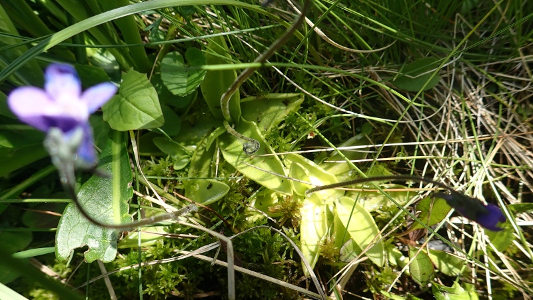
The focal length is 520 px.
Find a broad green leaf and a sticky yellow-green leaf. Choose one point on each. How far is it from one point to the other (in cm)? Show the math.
Broad green leaf: at (99, 207), depth: about 18.1 cm
Sticky yellow-green leaf: at (312, 229), depth: about 18.2 cm
Difference across the image: about 7.5 cm
Depth difference = 18.2 - 18.1 = 0.1 cm
Straight-line distance = sqrt(difference across the image^2 + depth difference^2) = sqrt(7.5^2 + 0.1^2) = 7.5 cm
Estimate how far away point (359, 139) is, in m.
0.20
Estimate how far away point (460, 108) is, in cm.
20.3
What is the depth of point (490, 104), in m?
0.20
